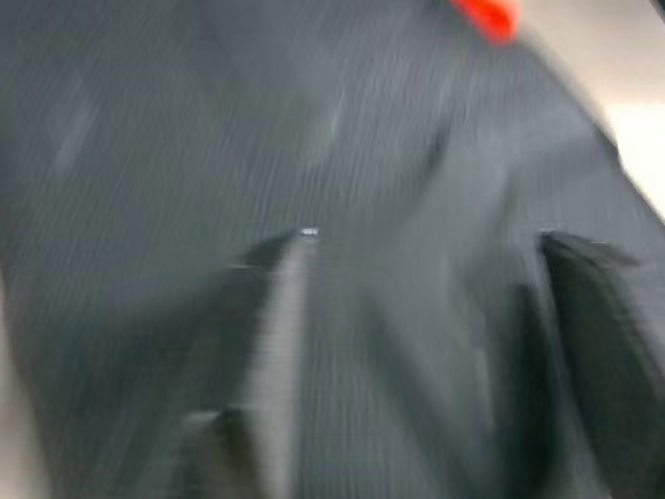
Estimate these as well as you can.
Tell me which of the spot at (x=461, y=70) and the spot at (x=282, y=189) sits nearer to the lens.
Answer: the spot at (x=282, y=189)
Estimate how far from the lens the spot at (x=478, y=135) is. Roughly is fine. Write numbers in words.
Answer: fourteen centimetres
Depth to the spot at (x=464, y=305), please. Roughly is fine. Write numbers in words.
Answer: eleven centimetres
camera to the spot at (x=554, y=308) distance pls
Roughly is fine. Write numbers in words.
Answer: ten centimetres
Checking: how far is the spot at (x=451, y=455) from my camera right now? Roughly is fine. Write numbers in words.
Answer: nine centimetres
In the actual world, the spot at (x=282, y=189) is how far from the spot at (x=451, y=455)? Roughly is fine. Write numbers in words.
Answer: six centimetres
The spot at (x=522, y=216) — depth? Roughly is fine. Write numbers in words.
Answer: thirteen centimetres
